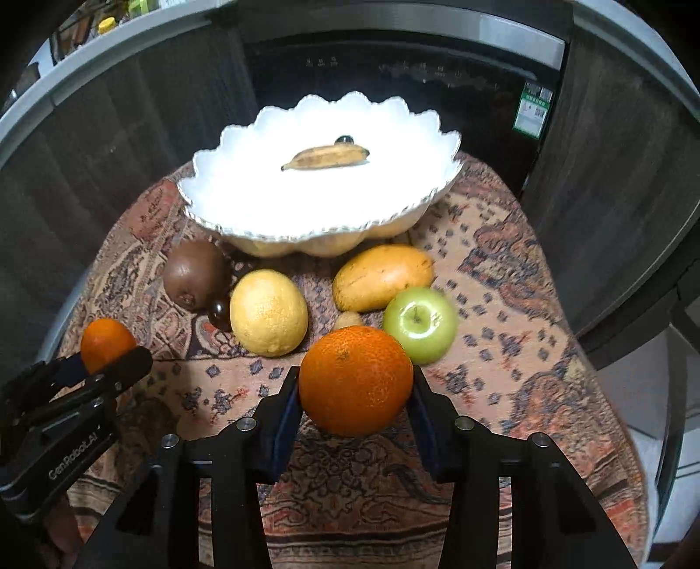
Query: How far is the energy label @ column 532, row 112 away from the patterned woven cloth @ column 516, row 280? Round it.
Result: About 28 centimetres apart.
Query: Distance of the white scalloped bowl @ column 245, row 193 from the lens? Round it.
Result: The white scalloped bowl @ column 245, row 193 sits about 28 centimetres away.
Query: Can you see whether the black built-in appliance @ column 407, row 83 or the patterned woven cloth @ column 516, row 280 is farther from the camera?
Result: the black built-in appliance
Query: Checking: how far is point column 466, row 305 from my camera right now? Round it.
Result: Depth: 20 centimetres.
